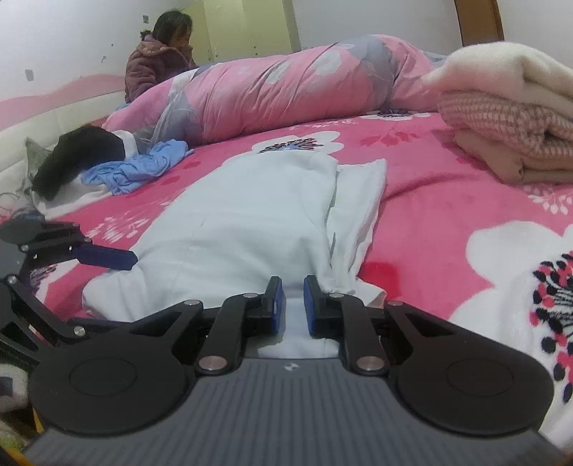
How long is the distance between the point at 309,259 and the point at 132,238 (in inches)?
9.78

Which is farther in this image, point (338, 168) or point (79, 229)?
point (338, 168)

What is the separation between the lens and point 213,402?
44 mm

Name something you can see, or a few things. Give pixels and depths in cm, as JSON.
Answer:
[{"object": "rolled pink quilt", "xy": [287, 82], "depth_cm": 67.8}, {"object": "pink floral bed", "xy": [448, 201], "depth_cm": 23.8}]

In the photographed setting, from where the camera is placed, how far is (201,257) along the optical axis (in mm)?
164

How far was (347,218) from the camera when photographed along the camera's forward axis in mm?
187

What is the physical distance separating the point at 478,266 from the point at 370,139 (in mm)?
406

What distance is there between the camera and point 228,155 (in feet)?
1.945

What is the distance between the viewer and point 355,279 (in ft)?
0.475

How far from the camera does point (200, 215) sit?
0.671 ft

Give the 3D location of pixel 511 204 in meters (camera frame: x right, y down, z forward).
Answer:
(0.224, -0.021, 0.206)

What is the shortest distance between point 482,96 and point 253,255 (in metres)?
0.334

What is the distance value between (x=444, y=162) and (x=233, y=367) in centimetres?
39.7

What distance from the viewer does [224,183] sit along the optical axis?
27.2 centimetres

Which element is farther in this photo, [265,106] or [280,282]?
[265,106]

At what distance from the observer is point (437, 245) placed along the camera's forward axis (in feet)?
0.595

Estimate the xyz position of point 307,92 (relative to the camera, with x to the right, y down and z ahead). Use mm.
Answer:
(43, -366, 683)

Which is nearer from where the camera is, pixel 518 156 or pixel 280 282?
pixel 280 282
